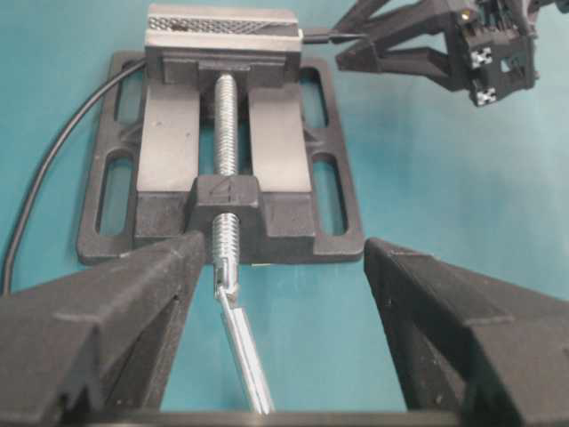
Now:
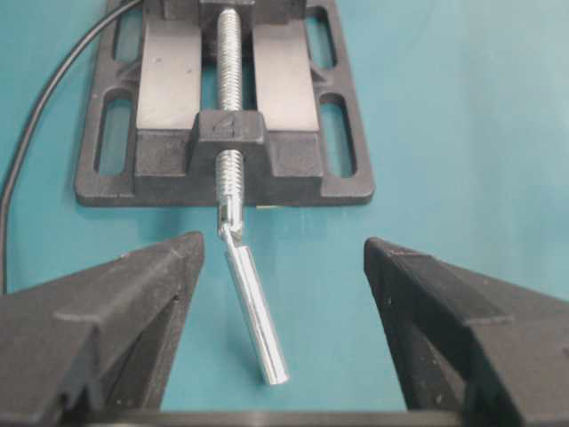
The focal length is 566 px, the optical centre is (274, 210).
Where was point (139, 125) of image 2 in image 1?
[139, 188]
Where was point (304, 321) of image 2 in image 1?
[298, 379]
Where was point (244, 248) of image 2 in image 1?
[239, 310]
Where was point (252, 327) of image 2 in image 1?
[246, 388]
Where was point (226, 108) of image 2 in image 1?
[223, 172]
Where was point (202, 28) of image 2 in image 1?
[200, 92]
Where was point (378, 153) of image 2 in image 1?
[368, 211]
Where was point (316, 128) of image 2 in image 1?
[309, 189]
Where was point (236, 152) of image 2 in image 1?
[231, 215]
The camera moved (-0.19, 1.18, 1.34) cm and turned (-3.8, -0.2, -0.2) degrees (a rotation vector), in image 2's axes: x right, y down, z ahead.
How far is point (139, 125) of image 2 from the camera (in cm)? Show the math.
Same point in image 1: (139, 188)
Lens distortion: small
Corrected for the turn = (139, 188) rotated by (3.8, 0.2, 0.2) degrees = (141, 150)
Disparity in y = 150 - 125 = 25 px
Pixels from centre = 150 - 210 = -60 px
Depth = (focal length * move down - pixels from centre * move ahead) / disparity = (566 * 1.18 - (-60) * 1.34) / 25 = (667.88 - (-80.4)) / 25 = 748.28 / 25 = 29.9 cm
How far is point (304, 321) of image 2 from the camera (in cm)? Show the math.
Same point in image 1: (298, 379)
Lens distortion: small
Corrected for the turn = (298, 379) rotated by (3.8, 0.2, 0.2) degrees = (299, 339)
Disparity in y = 339 - 321 = 18 px
Pixels from centre = 339 - 210 = 129 px
Depth = (focal length * move down - pixels from centre * move ahead) / disparity = (566 * 1.18 - 129 * 1.34) / 18 = (667.88 - 172.86) / 18 = 495.02 / 18 = 27.5 cm
